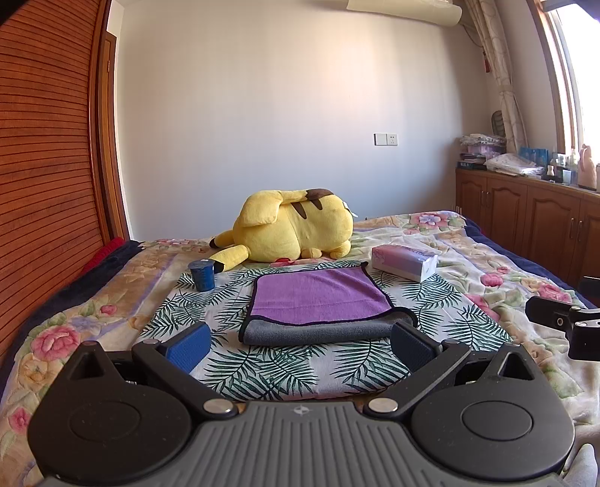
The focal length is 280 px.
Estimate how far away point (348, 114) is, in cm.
170.2
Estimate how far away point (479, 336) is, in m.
0.407
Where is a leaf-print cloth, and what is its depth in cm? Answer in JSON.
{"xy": [269, 363], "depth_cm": 40.3}
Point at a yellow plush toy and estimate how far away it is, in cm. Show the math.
Location: (288, 229)
Opposite edges: (277, 190), (284, 258)
Apparent span = sqrt((284 - 277)^2 + (258 - 190)^2) = 68 px
True span ≈ 22.0 cm
Distance = focal length * true span / apparent span = 280 * 22.0 / 68 = 90.6 cm
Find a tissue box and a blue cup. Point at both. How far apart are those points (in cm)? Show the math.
Tissue box: pixel (404, 260), depth ≈ 65.1 cm
Blue cup: pixel (202, 275), depth ≈ 64.3 cm
Offset in the image plane ≈ 49.2 cm
Depth offset = 65.1 - 64.3 = 0.8 cm
Distance = sqrt(offset in the image plane^2 + depth offset^2) = sqrt(49.2^2 + 0.8^2) = 49.2 cm
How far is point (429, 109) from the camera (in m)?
1.690
